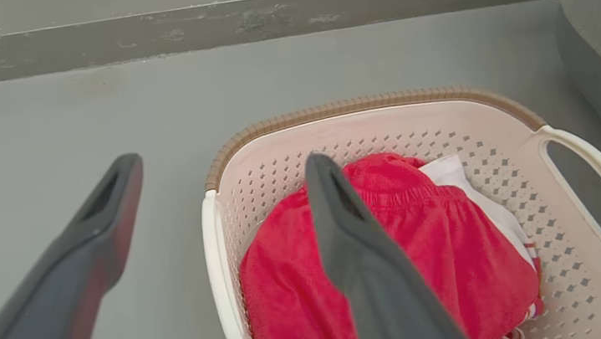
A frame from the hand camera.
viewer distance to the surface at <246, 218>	36.9 cm
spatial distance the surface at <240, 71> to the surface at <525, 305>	40.5 cm
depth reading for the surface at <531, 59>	62.1 cm
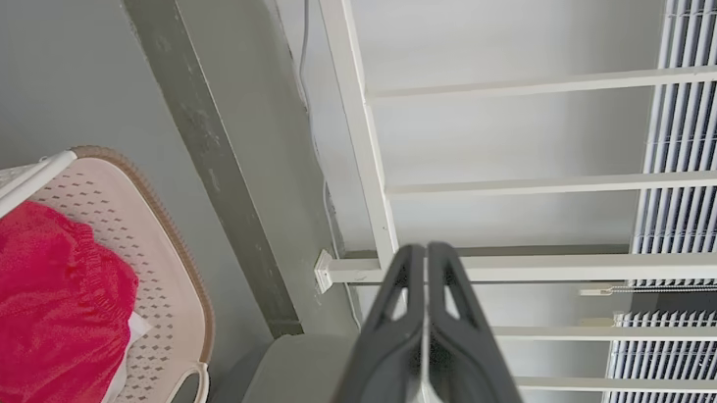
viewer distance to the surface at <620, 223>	102.2 cm
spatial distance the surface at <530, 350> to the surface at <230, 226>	80.5 cm
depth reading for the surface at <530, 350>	116.7 cm
